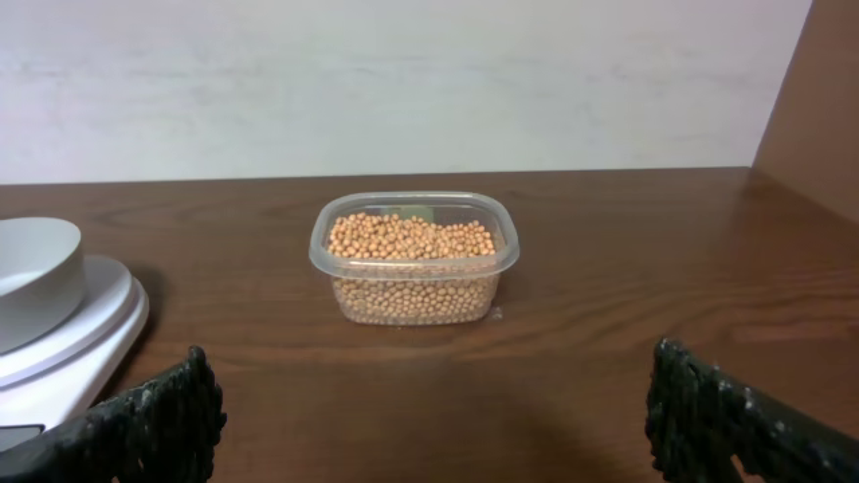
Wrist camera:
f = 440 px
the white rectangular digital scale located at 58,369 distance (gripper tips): 307 millimeters
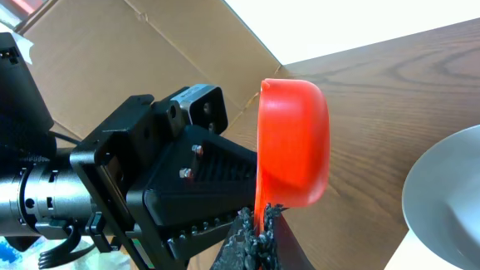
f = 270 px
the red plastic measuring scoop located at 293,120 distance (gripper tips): 44 millimeters
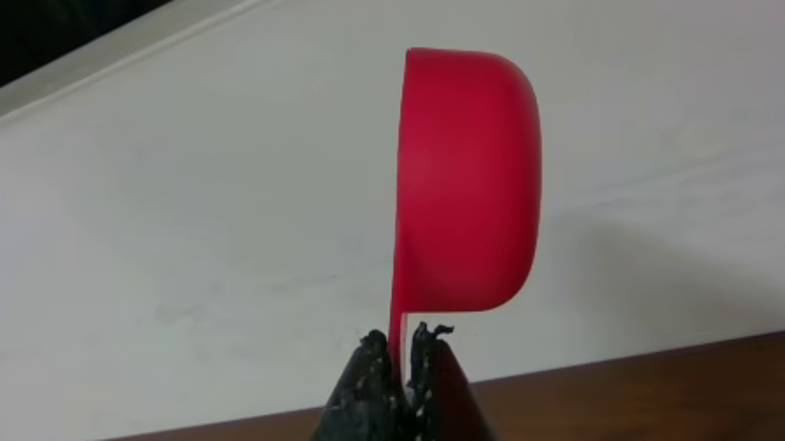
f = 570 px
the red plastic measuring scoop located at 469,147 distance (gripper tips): 44 millimeters
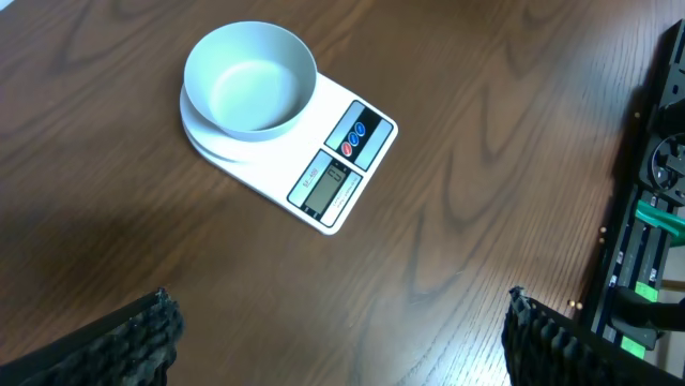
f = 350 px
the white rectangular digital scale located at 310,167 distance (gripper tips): 278 millimeters
